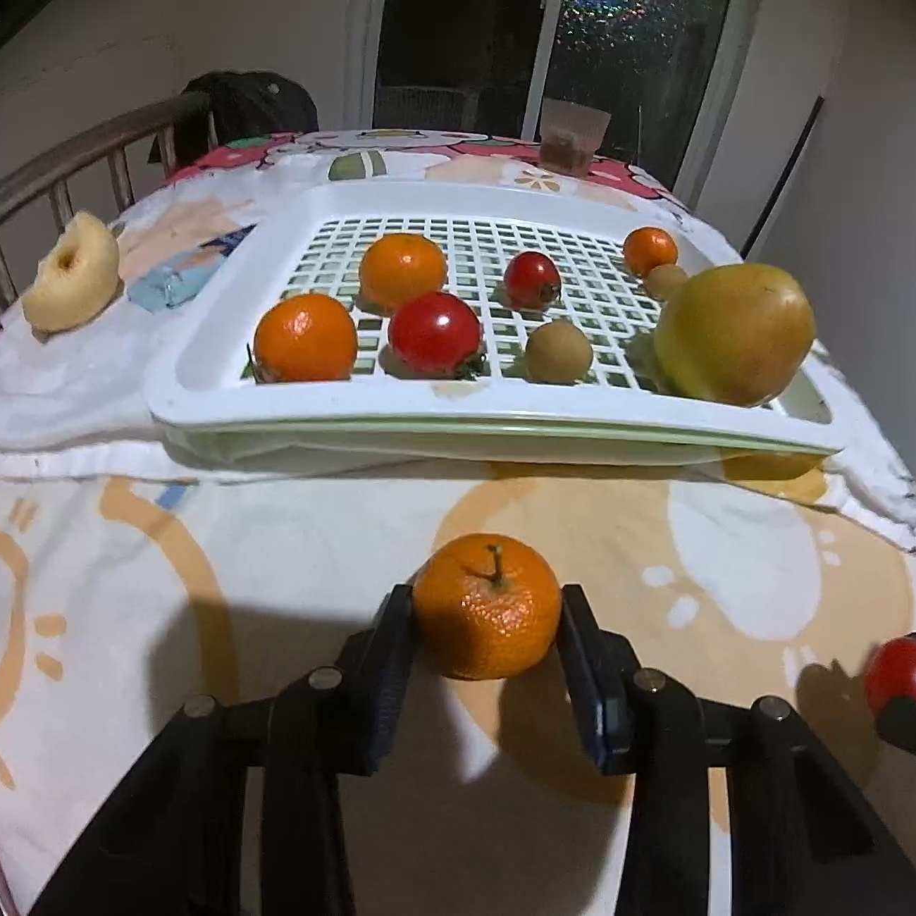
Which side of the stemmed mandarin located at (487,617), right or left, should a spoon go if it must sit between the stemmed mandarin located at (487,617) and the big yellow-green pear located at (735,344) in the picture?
Right.
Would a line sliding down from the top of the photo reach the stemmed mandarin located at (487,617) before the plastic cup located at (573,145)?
No.
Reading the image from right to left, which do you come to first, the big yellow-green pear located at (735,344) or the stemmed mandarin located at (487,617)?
The big yellow-green pear.
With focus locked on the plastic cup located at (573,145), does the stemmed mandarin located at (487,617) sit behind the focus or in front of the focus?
In front of the focus.
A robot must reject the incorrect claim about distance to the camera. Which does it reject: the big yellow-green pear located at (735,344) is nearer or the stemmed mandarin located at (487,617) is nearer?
The big yellow-green pear is nearer.
